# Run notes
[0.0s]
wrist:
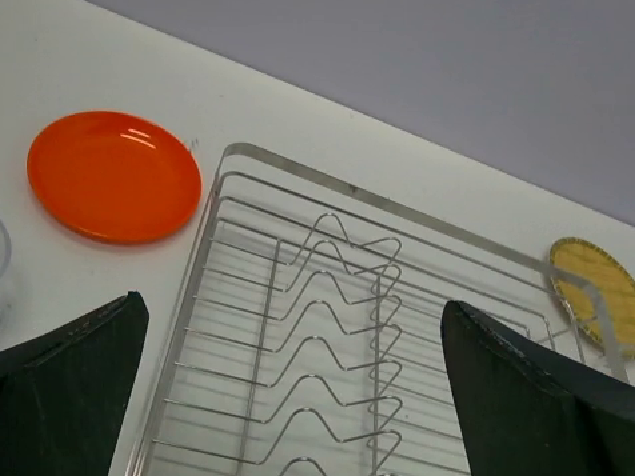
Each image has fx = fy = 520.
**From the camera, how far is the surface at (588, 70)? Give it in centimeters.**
about 65.5 cm

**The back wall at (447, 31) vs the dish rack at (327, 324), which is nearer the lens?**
the dish rack

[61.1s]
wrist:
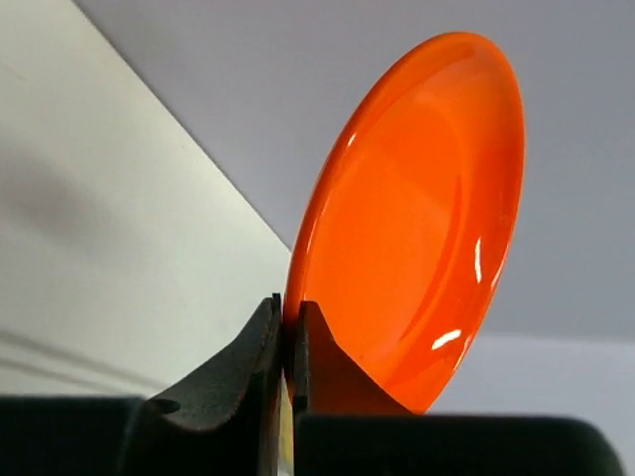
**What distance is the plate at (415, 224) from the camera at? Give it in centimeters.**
about 20.6 cm

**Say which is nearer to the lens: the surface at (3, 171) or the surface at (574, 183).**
the surface at (3, 171)

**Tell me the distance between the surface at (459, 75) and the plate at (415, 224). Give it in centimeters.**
about 5.8 cm

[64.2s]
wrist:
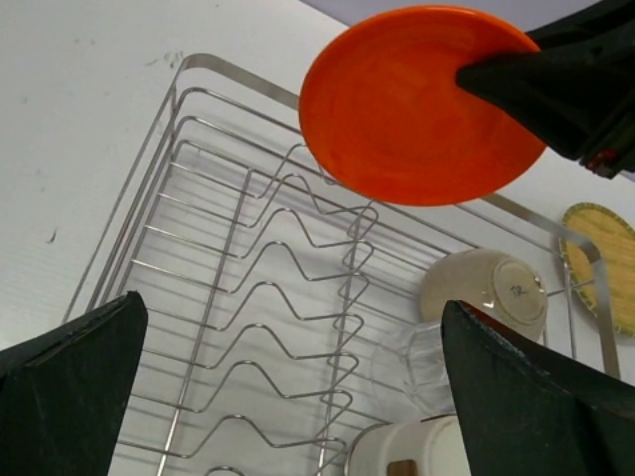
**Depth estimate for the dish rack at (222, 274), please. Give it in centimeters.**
about 42.6 cm

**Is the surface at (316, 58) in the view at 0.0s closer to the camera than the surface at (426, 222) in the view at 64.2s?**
nope

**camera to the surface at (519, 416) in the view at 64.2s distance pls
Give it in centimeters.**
about 9.4 cm

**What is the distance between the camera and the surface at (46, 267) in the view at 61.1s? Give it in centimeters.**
about 32.5 cm

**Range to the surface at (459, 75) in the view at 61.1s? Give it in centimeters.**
about 18.1 cm

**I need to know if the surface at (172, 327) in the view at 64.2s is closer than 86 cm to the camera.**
yep

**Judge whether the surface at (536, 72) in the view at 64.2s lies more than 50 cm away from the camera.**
nope

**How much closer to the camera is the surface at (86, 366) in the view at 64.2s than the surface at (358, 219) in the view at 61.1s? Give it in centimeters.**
6.8 cm

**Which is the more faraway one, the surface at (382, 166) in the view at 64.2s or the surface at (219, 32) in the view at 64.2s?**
the surface at (219, 32) in the view at 64.2s

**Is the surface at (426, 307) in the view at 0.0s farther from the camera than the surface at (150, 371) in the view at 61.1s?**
yep

